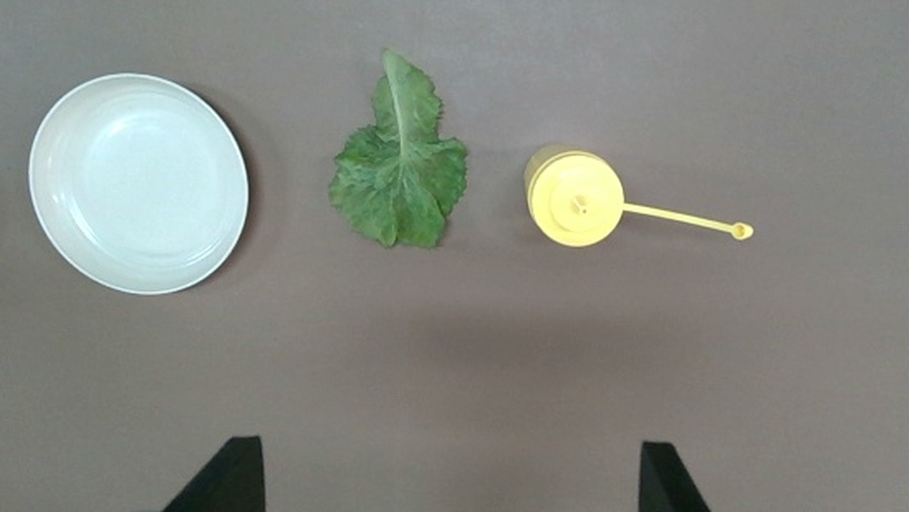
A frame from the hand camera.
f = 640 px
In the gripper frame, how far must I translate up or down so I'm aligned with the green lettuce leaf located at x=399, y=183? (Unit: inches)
Up: 1.9 inches
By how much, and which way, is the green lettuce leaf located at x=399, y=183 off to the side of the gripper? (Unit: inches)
Left: 2.9 inches
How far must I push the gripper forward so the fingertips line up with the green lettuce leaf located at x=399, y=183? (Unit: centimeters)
41.6 centimeters
